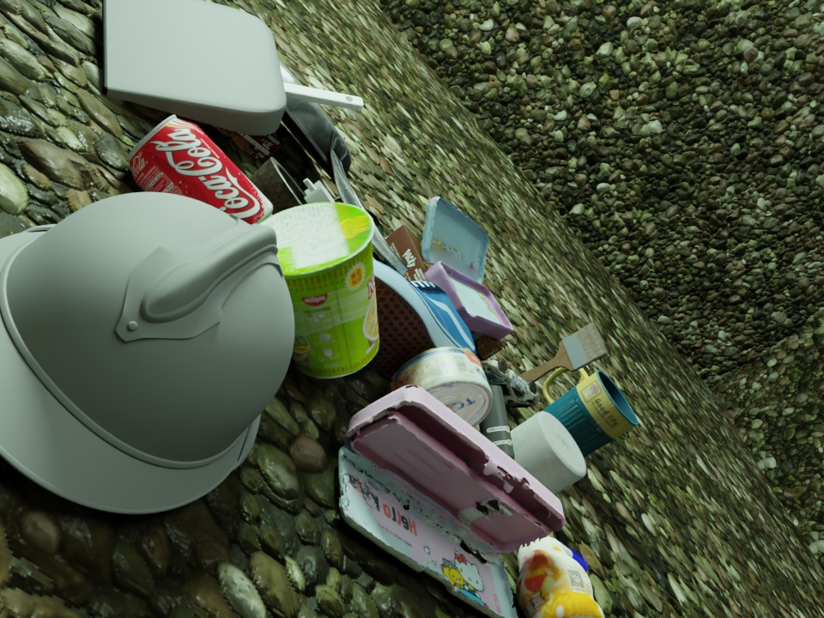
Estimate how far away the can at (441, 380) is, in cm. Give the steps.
Opposite edges: (398, 369), (489, 411)
Actual size ≈ 8.9 cm
Size in the image = √((489 - 398)² + (411 - 369)²) = 100 px
Focal length ≈ 790 px
Distance from the camera = focal length · actual size / size in the image = 790 · 8.9 / 100 = 70.3 cm
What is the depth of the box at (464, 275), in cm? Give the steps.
Opposite edges: (441, 198), (479, 336)
Actual size ≈ 17.0 cm
Size in the image = √((479 - 441)² + (336 - 198)²) = 143 px
Distance from the camera = focal length · actual size / size in the image = 790 · 17.0 / 143 = 93.9 cm
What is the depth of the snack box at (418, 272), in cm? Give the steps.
Opposite edges: (394, 230), (502, 345)
Actual size ≈ 19.4 cm
Size in the image = √((502 - 394)² + (345 - 230)²) = 158 px
Distance from the camera = focal length · actual size / size in the image = 790 · 19.4 / 158 = 97.0 cm
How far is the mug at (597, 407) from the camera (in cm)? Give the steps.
Opposite edges: (569, 433), (620, 390)
Actual size ≈ 8.6 cm
Size in the image = √((620 - 569)² + (433 - 390)²) = 67 px
Distance from the camera = focal length · actual size / size in the image = 790 · 8.6 / 67 = 101.4 cm
